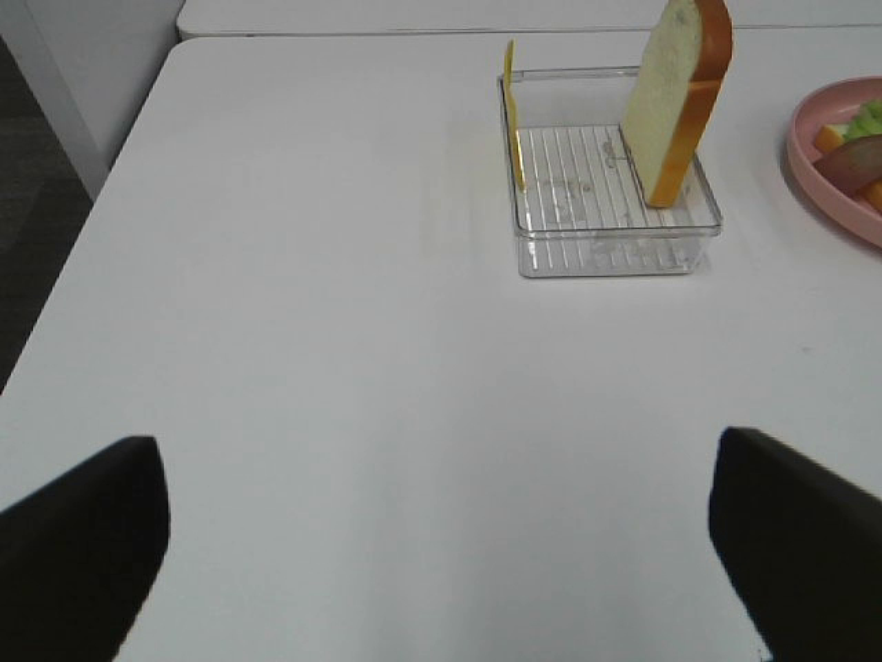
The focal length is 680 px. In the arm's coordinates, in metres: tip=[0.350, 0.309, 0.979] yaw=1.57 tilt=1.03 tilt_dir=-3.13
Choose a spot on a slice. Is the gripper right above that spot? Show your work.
Slice: at (686, 54)
Spot straight below the gripper: below the picture
Error right in the picture: about 0.164 m
Error up in the picture: about 0.354 m
Picture right, in the arm's axes = (cos(yaw), sin(yaw)) = (cos(1.57), sin(1.57)) = (0.001, 1.000)
Picture up, in the arm's axes = (-sin(yaw), cos(yaw)) = (-1.000, 0.001)
Move = error right * picture right + error up * picture up = 0.164 * (0.001, 1.000) + 0.354 * (-1.000, 0.001) = (-0.354, 0.164) m
Target = tip + move = (0.350, 0.309) + (-0.354, 0.164) = (-0.004, 0.473) m
Length of the move = sqrt((-0.354)^2 + 0.164^2) = 0.390 m
Lined up (within 0.02 m)? 0.390 >= 0.02, so no
